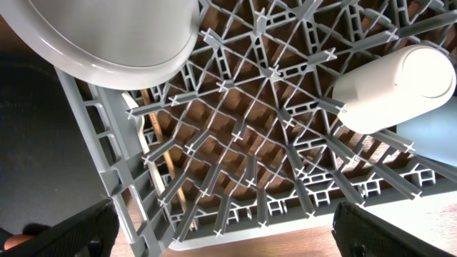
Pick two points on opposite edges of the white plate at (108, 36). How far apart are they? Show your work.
Physical size ≈ 14.7 cm
Edges: (28, 45), (194, 45)
Size in the image = 194 - 28 = 166 px
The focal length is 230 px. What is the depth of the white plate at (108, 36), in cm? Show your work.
Depth = focal length × physical size / size in the image = 230 × 14.7 / 166 = 20.4 cm
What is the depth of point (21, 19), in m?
0.160
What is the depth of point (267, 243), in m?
0.378
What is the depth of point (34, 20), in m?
0.162
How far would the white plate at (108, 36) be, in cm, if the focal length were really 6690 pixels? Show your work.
Depth = focal length × physical size / size in the image = 6690 × 14.7 / 166 = 592.4 cm
